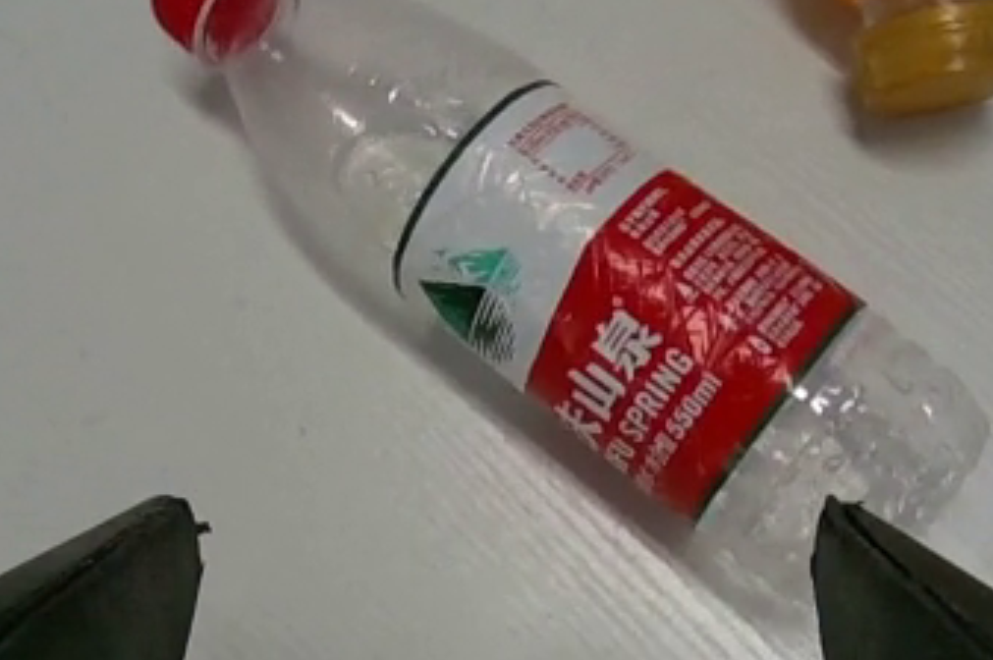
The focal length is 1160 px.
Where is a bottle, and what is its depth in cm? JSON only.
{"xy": [711, 360], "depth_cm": 23.6}
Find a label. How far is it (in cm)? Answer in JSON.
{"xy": [632, 302], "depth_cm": 24.1}
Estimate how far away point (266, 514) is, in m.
0.296
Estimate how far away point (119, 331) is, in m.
0.312
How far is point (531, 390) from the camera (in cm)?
26.1
